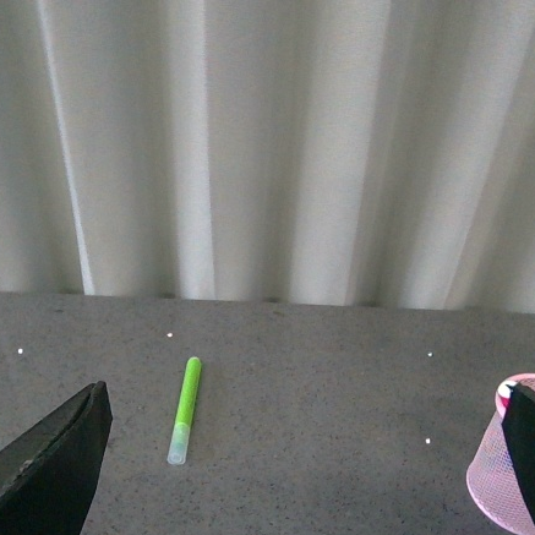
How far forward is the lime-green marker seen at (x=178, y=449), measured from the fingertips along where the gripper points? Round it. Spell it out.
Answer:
twenty-three centimetres
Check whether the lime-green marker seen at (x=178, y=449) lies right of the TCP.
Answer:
no
